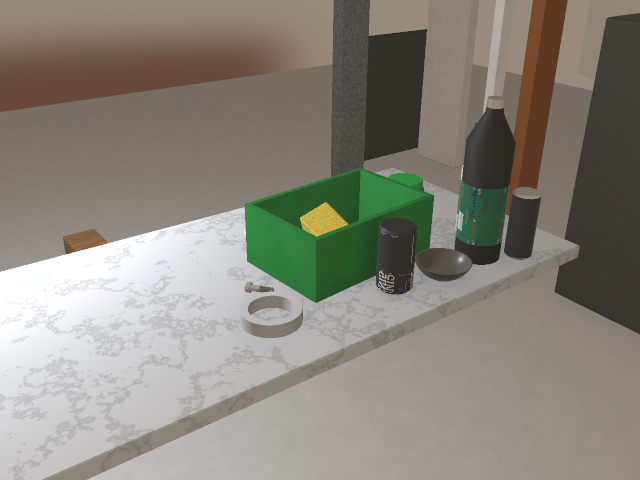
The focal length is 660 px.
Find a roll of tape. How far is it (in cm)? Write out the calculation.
Location: (274, 325)
Endpoints: (240, 315), (302, 315)
Size in pixels = 302 − 240 = 62 px
Physical size ≈ 9.9 cm
Distance = focal length × physical size ÷ size in pixels = 660 × 9.9 ÷ 62 = 105.4 cm
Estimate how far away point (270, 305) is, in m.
1.12
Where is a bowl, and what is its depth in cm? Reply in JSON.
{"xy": [443, 263], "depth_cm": 125.5}
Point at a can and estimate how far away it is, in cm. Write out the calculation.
Location: (396, 255)
Endpoints: (394, 294), (398, 218)
Size in pixels = √((398 − 394)² + (294 − 218)²) = 76 px
Physical size ≈ 13.3 cm
Distance = focal length × physical size ÷ size in pixels = 660 × 13.3 ÷ 76 = 115.5 cm
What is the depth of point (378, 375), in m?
2.15
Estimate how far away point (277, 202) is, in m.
1.26
